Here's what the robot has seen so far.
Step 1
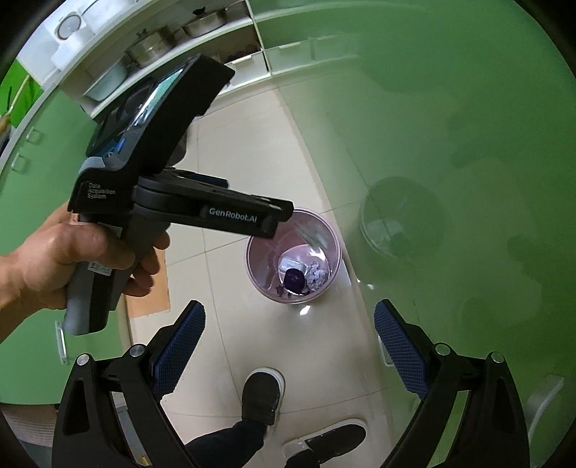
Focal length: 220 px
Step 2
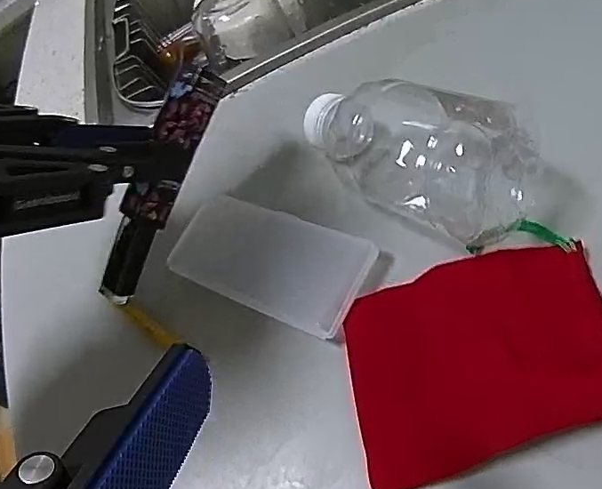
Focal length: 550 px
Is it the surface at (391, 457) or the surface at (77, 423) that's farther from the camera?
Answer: The surface at (77, 423).
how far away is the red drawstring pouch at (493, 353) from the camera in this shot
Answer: 19.8 centimeters.
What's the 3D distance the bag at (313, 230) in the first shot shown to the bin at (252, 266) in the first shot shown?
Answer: 17.7 centimeters.
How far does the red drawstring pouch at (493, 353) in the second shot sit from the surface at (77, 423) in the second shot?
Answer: 21.0 centimeters.
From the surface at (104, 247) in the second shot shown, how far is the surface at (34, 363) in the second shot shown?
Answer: 8.3 centimeters.
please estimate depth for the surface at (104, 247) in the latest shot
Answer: 32.1 centimeters.
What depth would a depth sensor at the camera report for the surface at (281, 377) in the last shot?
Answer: 23.8 centimeters.
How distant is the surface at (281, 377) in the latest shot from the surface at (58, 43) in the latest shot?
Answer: 47.3 centimeters.
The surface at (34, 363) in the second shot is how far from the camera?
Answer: 29.3 centimeters.
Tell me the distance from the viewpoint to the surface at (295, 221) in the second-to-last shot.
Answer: 53.4 centimeters.
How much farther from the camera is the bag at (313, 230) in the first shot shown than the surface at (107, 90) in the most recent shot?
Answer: 12.3 centimeters.
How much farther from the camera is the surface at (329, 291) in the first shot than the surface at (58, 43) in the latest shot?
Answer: 9.4 centimeters.
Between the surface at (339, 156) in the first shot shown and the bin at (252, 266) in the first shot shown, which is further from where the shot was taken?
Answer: The bin at (252, 266) in the first shot shown.
